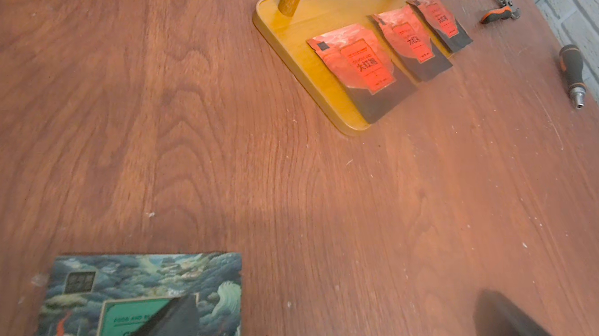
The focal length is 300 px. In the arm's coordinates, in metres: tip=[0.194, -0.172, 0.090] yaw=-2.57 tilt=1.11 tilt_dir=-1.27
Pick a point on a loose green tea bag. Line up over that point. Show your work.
Loose green tea bag: pixel (134, 294)
Spot straight below the gripper: (260, 319)
Offset right in the picture ≈ -0.060 m
Offset up in the picture ≈ 0.008 m
Picture right, in the arm's axes = (cos(yaw), sin(yaw)) = (cos(-2.57), sin(-2.57)) = (-0.841, -0.541)
Picture up, in the arm's axes = (-sin(yaw), cos(yaw)) = (0.541, -0.841)
Move = offset right × picture right + offset up × picture up = -0.060 × (-0.841, -0.541) + 0.008 × (0.541, -0.841) = (0.055, 0.026) m
Goal = tip + move = (0.194, -0.172) + (0.055, 0.026) = (0.249, -0.146) m
Distance to move = √(0.055² + 0.026²) = 0.061 m
Lined up already (within 0.02 m)? 0.061 ≥ 0.02, so no
